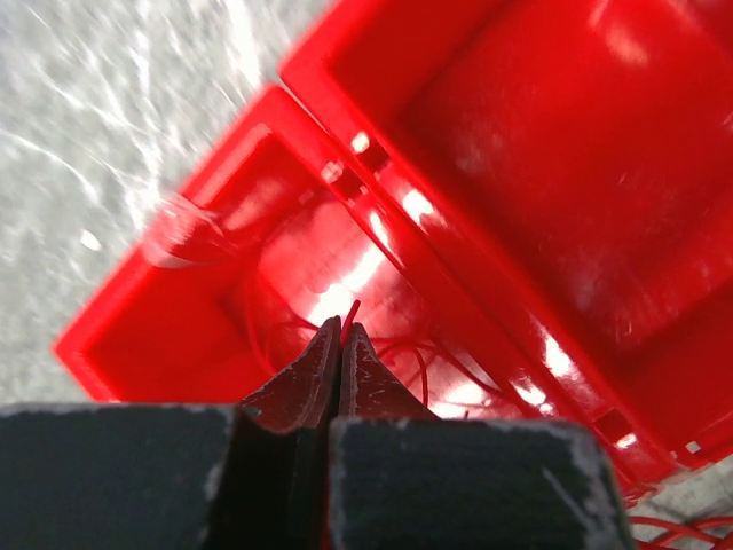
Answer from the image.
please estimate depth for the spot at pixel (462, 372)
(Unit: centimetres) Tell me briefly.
Depth: 19.6 cm.

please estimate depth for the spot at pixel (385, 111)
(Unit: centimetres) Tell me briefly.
Depth: 16.5 cm.

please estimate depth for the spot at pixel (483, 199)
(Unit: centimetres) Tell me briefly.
Depth: 18.1 cm.

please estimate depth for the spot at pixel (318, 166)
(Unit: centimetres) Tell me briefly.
Depth: 11.7 cm.

